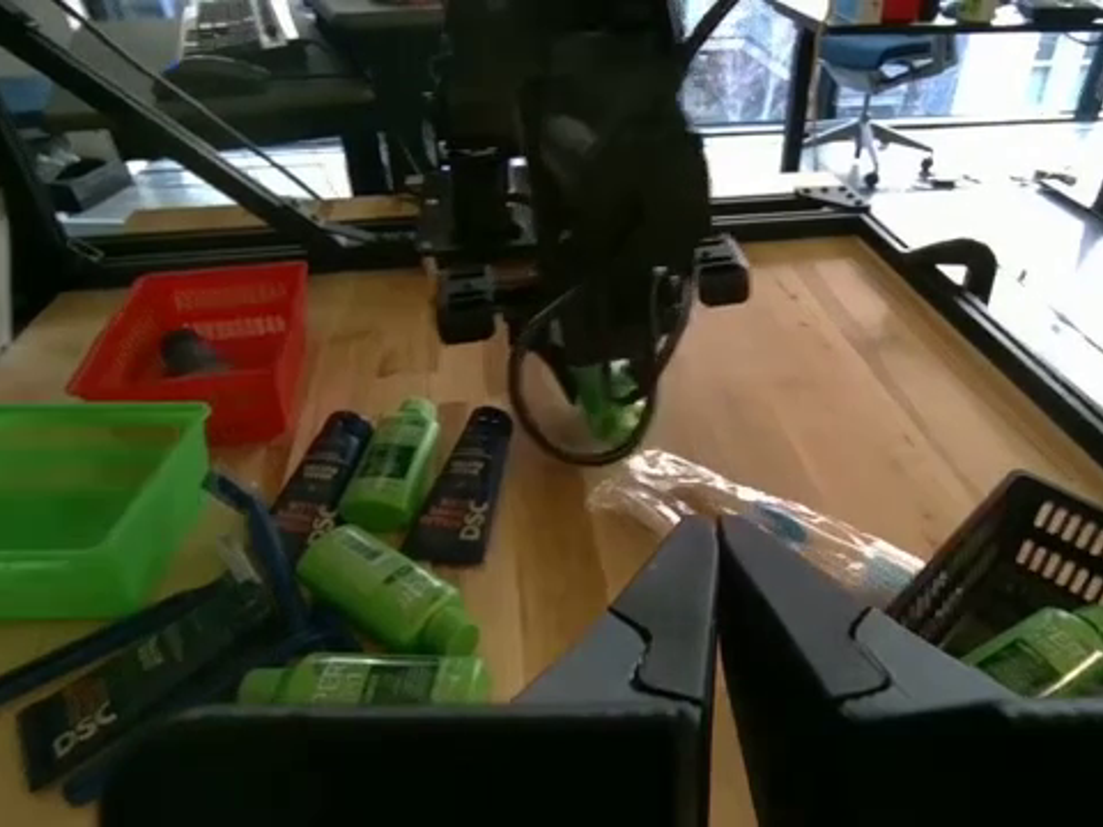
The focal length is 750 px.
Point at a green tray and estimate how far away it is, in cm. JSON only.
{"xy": [54, 495], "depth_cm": 41.9}
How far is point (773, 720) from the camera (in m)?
0.075
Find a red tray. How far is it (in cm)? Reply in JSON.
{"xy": [237, 302], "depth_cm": 54.4}
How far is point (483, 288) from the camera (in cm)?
43.6
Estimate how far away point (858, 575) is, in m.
0.381
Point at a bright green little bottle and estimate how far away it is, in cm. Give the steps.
Position in the image: (329, 678)
Opposite edges: (242, 679), (490, 679)
Size in the image = 490 - 242 = 248 px
True size ≈ 10.5 cm
Depth = focal length · true size / size in the image = 750 · 10.5 / 248 = 31.8 cm
